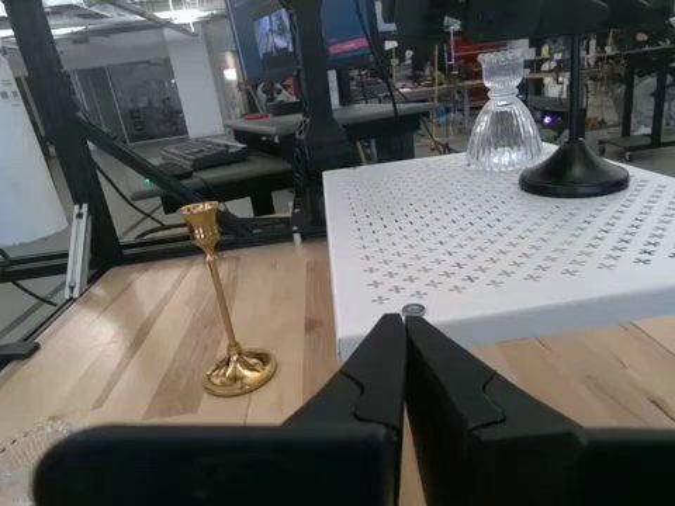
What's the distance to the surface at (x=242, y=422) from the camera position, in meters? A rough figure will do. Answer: 0.38
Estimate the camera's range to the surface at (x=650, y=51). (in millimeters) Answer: 3611
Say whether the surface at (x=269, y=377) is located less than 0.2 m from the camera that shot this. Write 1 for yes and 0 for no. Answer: 0
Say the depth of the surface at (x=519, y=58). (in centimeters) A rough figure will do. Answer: 36
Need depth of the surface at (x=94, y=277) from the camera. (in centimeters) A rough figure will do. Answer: 75
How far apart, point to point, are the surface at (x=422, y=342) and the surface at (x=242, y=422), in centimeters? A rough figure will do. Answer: 34
